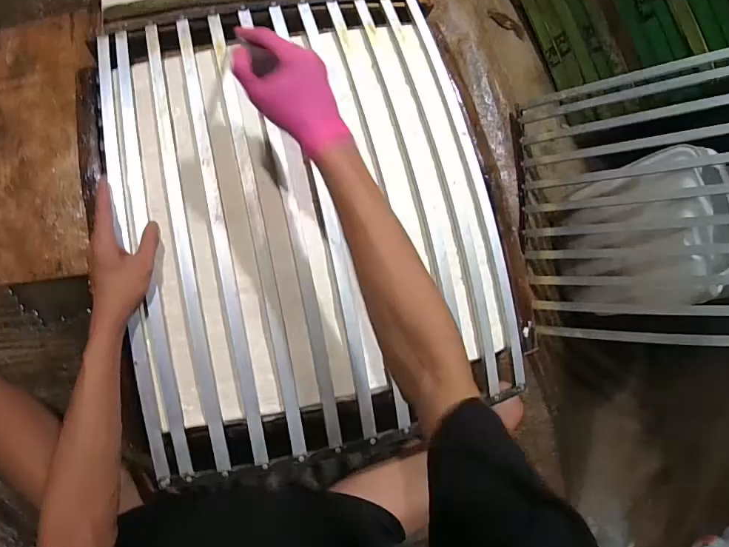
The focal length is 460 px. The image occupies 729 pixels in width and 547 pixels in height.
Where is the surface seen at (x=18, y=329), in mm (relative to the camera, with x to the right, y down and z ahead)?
(-603, 120, 638)

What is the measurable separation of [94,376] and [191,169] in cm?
26.5

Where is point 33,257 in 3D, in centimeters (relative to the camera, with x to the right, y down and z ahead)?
(-57.9, -1.8, 65.4)

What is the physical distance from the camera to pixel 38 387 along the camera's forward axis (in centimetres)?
61.6

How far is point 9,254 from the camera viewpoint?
63.7cm

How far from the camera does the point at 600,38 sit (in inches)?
34.67

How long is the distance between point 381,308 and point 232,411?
0.737 feet

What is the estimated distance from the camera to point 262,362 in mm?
503

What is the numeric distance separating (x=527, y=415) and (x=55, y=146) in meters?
1.117

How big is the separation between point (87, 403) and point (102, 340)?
0.070 m

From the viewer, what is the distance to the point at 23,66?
65.8 cm

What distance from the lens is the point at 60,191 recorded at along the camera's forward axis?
0.683 metres

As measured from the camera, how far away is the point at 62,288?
2.233 ft

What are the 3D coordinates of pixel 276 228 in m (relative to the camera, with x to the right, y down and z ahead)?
(-0.101, -0.052, 0.519)

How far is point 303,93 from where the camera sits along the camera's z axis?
38.8 centimetres

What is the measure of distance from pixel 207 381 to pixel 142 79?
38.8 cm

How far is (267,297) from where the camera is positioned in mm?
510
